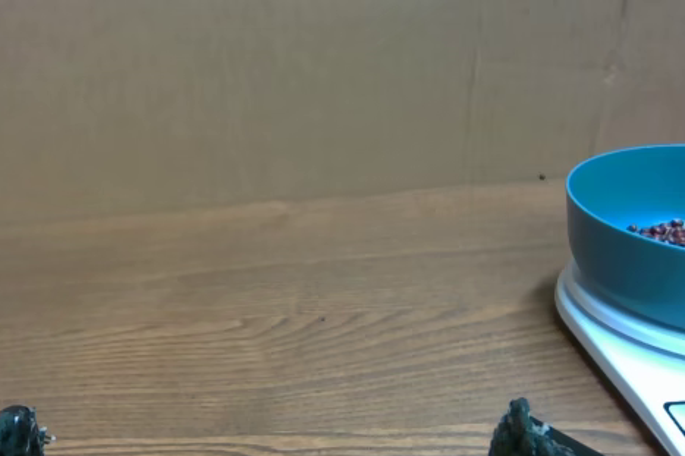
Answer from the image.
1. Side offset from my fingertips to the blue bowl @ column 644, row 185?
Right by 0.28 m
2. Is the white scale @ column 673, row 368 on the left or right of the gripper as seen in the photo?
Right
3. camera to the white scale @ column 673, row 368 distance pls
0.28 m
